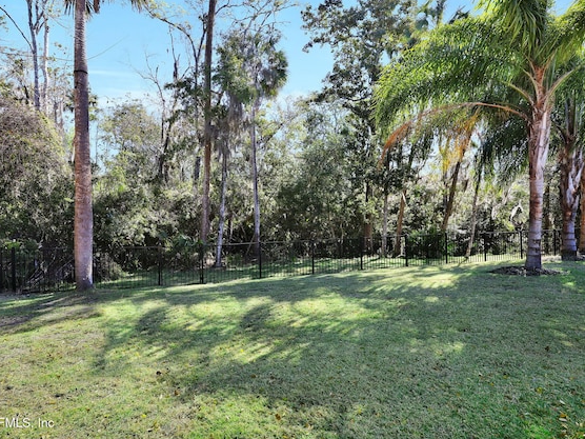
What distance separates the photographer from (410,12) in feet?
62.0

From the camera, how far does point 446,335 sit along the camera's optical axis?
506 cm

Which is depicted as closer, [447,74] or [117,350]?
[117,350]

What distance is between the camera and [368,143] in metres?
19.3

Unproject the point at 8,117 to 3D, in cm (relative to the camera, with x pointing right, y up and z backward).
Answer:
(-725, 261, -941)

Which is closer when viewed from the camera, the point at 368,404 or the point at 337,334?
the point at 368,404

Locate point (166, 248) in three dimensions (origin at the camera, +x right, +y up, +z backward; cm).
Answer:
(-513, -120, -1531)

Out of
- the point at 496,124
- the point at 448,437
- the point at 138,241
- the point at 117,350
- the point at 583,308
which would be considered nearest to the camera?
the point at 448,437

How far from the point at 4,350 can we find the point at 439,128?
10.1 meters

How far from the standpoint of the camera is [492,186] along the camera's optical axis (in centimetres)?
1488

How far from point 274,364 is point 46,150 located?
9.77m

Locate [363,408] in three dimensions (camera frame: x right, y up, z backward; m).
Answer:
(0.58, -1.57, -3.21)

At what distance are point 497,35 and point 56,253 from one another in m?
13.1

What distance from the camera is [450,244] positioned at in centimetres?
1712

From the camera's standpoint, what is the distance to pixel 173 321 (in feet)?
20.0

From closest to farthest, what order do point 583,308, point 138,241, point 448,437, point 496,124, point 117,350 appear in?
point 448,437, point 117,350, point 583,308, point 496,124, point 138,241

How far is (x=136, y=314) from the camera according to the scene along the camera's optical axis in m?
6.61

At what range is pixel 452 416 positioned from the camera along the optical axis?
308 cm

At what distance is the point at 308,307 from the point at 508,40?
7.10 meters

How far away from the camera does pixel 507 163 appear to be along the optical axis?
517 inches

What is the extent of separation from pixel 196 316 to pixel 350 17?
17.7 metres

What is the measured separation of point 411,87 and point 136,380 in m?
8.60

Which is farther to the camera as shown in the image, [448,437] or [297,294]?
[297,294]
